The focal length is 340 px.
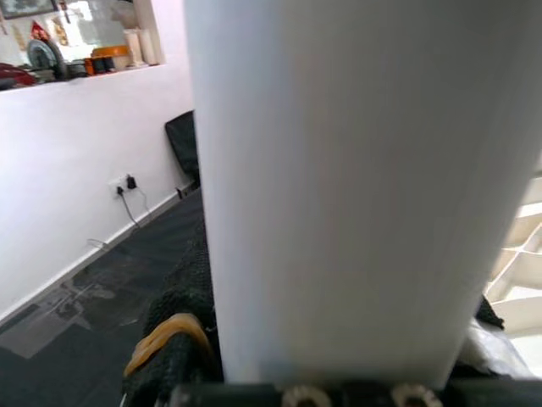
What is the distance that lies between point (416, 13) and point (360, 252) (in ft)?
0.108

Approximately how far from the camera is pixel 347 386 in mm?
63

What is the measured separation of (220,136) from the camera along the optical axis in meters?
0.052

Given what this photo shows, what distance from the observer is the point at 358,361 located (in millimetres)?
64

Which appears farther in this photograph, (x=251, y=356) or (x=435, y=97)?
(x=251, y=356)

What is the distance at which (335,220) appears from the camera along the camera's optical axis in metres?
0.051

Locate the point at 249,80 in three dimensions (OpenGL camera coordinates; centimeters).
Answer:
(-0.3, 1.6, -4.6)

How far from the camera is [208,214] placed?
6.1 cm

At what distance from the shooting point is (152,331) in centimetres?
7.5

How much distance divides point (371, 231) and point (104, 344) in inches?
14.30

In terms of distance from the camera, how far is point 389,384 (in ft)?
0.214

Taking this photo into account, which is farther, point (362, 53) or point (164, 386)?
point (164, 386)

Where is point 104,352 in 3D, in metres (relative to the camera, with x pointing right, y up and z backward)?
(-0.159, -0.144, -0.330)

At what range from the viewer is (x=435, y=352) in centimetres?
6.5

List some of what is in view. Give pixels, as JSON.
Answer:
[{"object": "socket", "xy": [122, 181]}]

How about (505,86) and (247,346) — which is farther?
(247,346)
